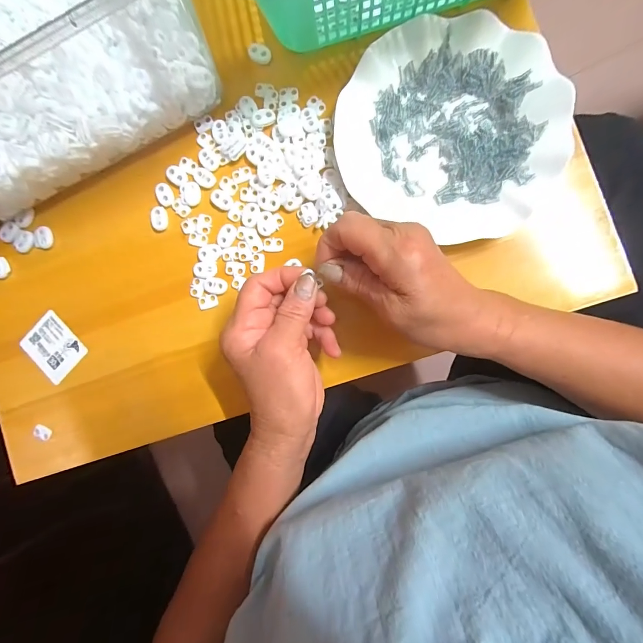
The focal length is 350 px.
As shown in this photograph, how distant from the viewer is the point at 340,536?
0.691 feet

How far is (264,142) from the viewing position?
1.046 feet

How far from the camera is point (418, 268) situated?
0.206 metres

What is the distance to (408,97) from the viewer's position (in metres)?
0.303

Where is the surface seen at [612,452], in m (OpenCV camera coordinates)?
(0.161, 0.073, 0.192)

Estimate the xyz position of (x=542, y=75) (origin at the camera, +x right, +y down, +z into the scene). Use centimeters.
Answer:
(17.7, -19.8, 27.9)

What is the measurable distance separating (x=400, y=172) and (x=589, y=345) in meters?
0.197

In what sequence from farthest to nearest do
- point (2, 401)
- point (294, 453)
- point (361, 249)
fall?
point (2, 401) → point (294, 453) → point (361, 249)

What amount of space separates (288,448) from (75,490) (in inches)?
24.11

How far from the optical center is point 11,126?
30.3cm

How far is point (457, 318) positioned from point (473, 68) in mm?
227

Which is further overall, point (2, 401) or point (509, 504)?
point (2, 401)

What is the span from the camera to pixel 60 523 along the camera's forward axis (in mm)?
600

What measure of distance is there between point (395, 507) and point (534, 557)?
7.4 cm

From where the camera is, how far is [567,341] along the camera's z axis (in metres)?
0.233

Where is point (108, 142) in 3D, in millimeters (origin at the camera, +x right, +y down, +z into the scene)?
(-184, -155, 300)

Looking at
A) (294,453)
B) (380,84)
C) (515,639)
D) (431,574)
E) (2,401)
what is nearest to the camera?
(515,639)

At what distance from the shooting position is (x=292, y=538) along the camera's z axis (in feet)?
0.723

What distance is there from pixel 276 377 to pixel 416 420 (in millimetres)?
119

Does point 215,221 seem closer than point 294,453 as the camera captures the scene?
No

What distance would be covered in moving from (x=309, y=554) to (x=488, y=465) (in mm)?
119

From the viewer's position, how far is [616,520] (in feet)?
0.530

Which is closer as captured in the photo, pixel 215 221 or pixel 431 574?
pixel 431 574
